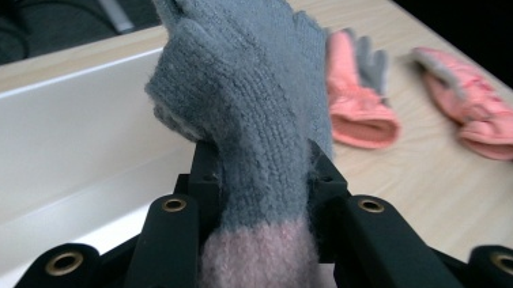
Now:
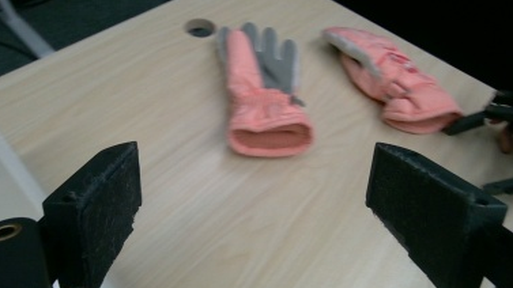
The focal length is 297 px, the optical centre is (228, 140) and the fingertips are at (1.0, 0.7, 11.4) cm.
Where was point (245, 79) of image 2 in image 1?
[344, 75]
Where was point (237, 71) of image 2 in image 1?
[338, 67]
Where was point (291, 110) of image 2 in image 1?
[384, 109]
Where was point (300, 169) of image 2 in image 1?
[378, 162]
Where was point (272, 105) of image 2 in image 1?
[368, 101]
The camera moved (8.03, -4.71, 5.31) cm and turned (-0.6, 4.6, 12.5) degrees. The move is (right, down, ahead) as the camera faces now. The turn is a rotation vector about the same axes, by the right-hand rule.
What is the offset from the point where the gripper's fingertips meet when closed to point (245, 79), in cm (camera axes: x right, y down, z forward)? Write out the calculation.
In image 1: (344, 75)
Lens distortion: small
With the camera's turn undone = (344, 75) rotated by (0.6, -4.6, -12.5) degrees = (301, 53)
Parallax in x = 301 − 245 = 56 px
Pixels from centre = 301 − 228 = 73 px
Depth = (focal length × move right − pixels from centre × move ahead) / parallax = (297 × 8.03 − 73 × 5.31) / 56 = (2384.91 − 387.63) / 56 = 1997.28 / 56 = 35.7 cm
Right of the camera = (x − centre x) × depth / focal length = (245 − 228) × 35.7 / 297 = 2.0 cm
Down from the camera = (y − centre y) × depth / focal length = (79 − 140) × 35.7 / 297 = -7.3 cm
Offset = (right, down, depth) − fingertips = (2.0, -7.3, 35.7) − (1.0, 0.7, 11.4) = (1.0, -8.0, 24.3) cm
If I closed now, would that point be between the fingertips? no
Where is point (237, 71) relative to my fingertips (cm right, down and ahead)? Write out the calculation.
In image 1: (338, 67)
Lens distortion: small
With the camera's turn undone = (338, 67) rotated by (0.6, -4.6, -12.5) degrees = (294, 46)
Parallax in x = 294 − 237 = 57 px
Pixels from centre = 294 − 228 = 66 px
Depth = (focal length × move right − pixels from centre × move ahead) / parallax = (297 × 8.03 − 66 × 5.31) / 57 = (2384.91 − 350.46) / 57 = 2034.45 / 57 = 35.7 cm
Right of the camera = (x − centre x) × depth / focal length = (237 − 228) × 35.7 / 297 = 1.1 cm
Down from the camera = (y − centre y) × depth / focal length = (71 − 140) × 35.7 / 297 = -8.3 cm
Offset = (right, down, depth) − fingertips = (1.1, -8.3, 35.7) − (1.0, 0.7, 11.4) = (0.1, -9.0, 24.3) cm
If I closed now, would that point be between the fingertips? no
